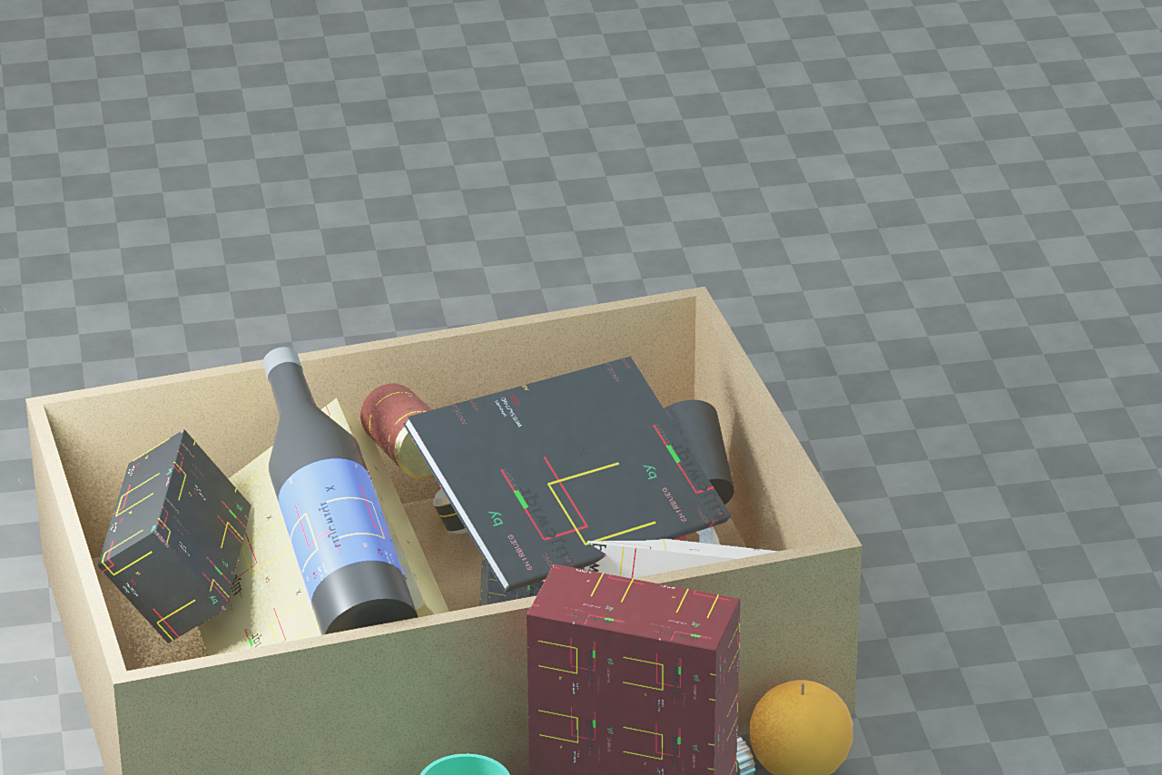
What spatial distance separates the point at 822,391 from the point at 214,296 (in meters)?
0.599

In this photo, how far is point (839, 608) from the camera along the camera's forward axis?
2.954 metres

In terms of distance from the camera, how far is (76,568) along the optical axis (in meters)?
2.915

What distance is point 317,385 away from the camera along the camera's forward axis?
3.167m

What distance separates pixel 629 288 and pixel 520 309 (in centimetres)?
11.1

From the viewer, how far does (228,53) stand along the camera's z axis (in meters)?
3.951

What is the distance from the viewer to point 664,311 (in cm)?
323.0

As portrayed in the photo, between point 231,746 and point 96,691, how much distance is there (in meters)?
0.140

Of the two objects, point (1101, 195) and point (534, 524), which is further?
point (1101, 195)

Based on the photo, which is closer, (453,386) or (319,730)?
(319,730)

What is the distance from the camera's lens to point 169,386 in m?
3.124

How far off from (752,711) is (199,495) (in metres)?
0.485

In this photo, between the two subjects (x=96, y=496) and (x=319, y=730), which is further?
(x=96, y=496)

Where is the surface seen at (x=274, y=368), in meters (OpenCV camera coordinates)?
(-0.252, -0.015, 3.039)

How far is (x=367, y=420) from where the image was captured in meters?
3.125

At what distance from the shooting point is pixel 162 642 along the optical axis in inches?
121.97

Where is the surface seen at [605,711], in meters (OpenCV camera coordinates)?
(0.018, 0.247, 2.808)
